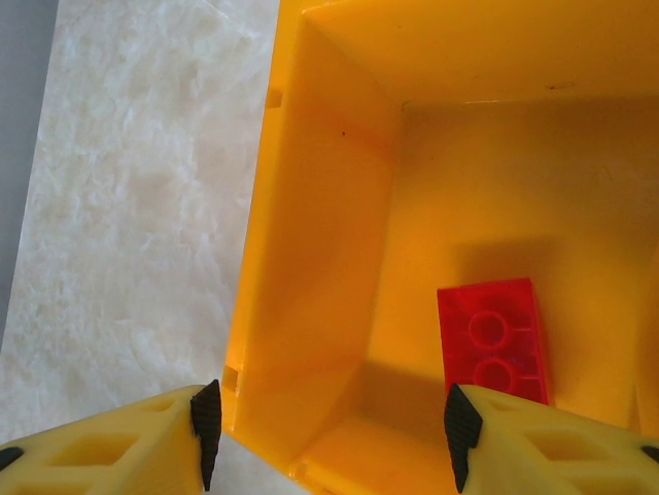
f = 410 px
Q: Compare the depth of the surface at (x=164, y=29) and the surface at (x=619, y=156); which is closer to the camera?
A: surface at (x=619, y=156)
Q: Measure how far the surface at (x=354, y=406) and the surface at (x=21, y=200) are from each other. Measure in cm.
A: 45.8
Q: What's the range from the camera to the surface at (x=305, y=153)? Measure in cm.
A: 12.8
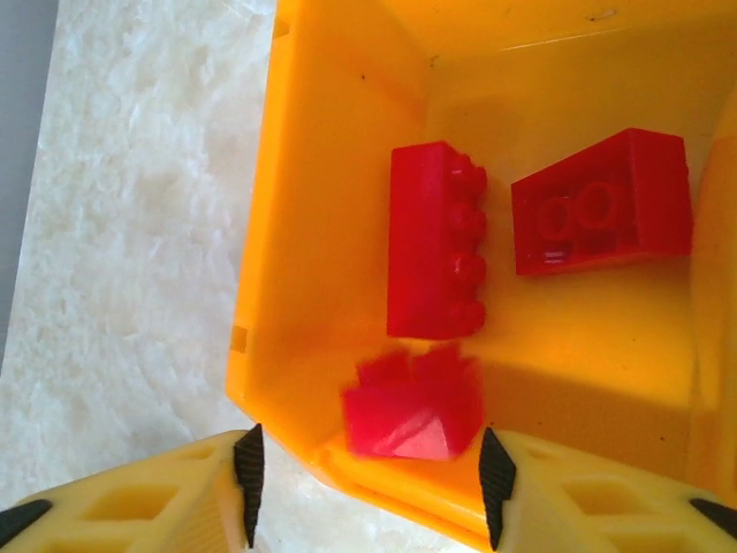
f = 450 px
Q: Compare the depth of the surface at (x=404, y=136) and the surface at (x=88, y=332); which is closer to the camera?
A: surface at (x=404, y=136)
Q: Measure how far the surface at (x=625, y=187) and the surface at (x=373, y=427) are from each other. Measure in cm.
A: 9.6
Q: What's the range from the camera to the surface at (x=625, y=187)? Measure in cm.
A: 11.7
